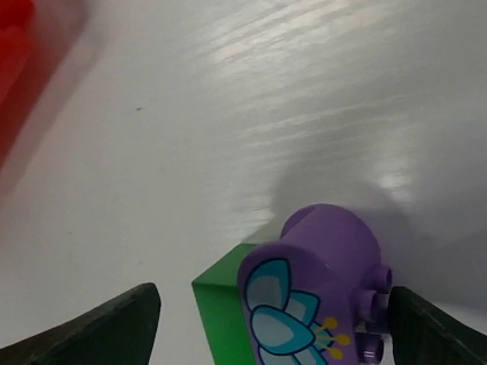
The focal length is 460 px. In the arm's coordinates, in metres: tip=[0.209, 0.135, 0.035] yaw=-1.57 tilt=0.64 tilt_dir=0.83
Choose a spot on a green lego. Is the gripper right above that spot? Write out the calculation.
Green lego: pixel (219, 327)
Spot straight below the gripper: (271, 296)
Gap right in the picture: about -0.018 m
Gap up in the picture: about -0.016 m
Picture right, in the arm's axes = (cos(yaw), sin(yaw)) = (cos(-1.57), sin(-1.57)) = (0.001, -1.000)
Picture up, in the arm's axes = (-sin(yaw), cos(yaw)) = (1.000, 0.001)
Move = gap right * picture right + gap up * picture up = -0.018 * (0.001, -1.000) + (-0.016) * (1.000, 0.001) = (-0.016, 0.018) m
Goal = tip + move = (0.209, 0.135) + (-0.016, 0.018) = (0.193, 0.153) m
Length of the move = sqrt((-0.016)^2 + 0.018^2) = 0.024 m
Lined up (within 0.02 m)? 0.024 >= 0.02, so no
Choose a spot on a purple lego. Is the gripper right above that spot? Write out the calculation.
Purple lego: pixel (320, 300)
Spot straight below the gripper: (271, 296)
Gap right in the picture: about 0.023 m
Gap up in the picture: about 0.011 m
Picture right, in the arm's axes = (cos(yaw), sin(yaw)) = (cos(-1.57), sin(-1.57)) = (0.001, -1.000)
Picture up, in the arm's axes = (-sin(yaw), cos(yaw)) = (1.000, 0.001)
Move = gap right * picture right + gap up * picture up = 0.023 * (0.001, -1.000) + 0.011 * (1.000, 0.001) = (0.011, -0.023) m
Goal = tip + move = (0.209, 0.135) + (0.011, -0.023) = (0.220, 0.112) m
Length of the move = sqrt(0.011^2 + (-0.023)^2) = 0.025 m
Lined up (within 0.02 m)? 0.025 >= 0.02, so no
